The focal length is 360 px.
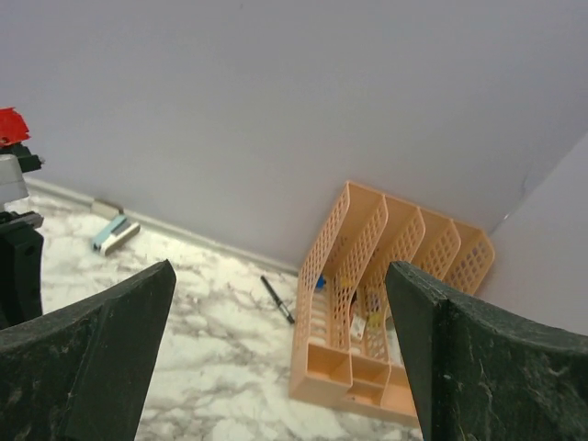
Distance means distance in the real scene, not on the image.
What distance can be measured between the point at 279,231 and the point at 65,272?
431 millimetres

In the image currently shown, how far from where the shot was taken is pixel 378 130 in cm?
66.2

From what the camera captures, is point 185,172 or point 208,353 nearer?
point 208,353

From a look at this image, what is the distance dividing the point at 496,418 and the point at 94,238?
0.811 meters

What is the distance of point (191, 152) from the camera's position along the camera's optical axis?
2.377ft

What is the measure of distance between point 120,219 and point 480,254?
760mm

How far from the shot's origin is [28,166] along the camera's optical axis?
19.6 centimetres

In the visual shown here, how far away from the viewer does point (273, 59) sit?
1.979 ft

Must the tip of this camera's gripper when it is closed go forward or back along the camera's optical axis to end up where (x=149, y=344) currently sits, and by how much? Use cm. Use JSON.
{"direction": "back", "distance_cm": 2.7}

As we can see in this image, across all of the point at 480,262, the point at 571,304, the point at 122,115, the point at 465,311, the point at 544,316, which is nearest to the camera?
the point at 465,311

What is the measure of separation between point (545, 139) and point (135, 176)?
80.5cm

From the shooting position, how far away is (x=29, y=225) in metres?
0.237

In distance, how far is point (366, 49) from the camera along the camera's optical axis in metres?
0.583

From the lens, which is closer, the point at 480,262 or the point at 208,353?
the point at 208,353

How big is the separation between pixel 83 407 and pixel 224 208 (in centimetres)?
73.2

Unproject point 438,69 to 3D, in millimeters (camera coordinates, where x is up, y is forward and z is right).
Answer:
(251, 590, 235)

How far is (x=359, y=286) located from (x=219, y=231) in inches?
14.14

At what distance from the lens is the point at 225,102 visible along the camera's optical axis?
0.655 meters

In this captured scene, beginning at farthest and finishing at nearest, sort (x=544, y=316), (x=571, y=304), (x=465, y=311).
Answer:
(x=544, y=316) > (x=571, y=304) > (x=465, y=311)

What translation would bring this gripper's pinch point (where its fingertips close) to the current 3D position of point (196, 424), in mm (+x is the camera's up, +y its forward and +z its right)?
(-297, 408, -148)

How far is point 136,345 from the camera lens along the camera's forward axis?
0.111m

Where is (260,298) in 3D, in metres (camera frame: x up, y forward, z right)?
(-0.164, 0.784, -0.076)

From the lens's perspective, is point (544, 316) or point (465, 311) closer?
point (465, 311)

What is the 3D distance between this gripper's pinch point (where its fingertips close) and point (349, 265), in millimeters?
666

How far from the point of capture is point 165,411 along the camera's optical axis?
0.557m

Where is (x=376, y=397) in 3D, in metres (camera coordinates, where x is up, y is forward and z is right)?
(-0.319, 0.655, 0.147)

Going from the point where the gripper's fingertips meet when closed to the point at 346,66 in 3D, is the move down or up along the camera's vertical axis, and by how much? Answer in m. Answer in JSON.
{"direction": "up", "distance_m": 0.277}
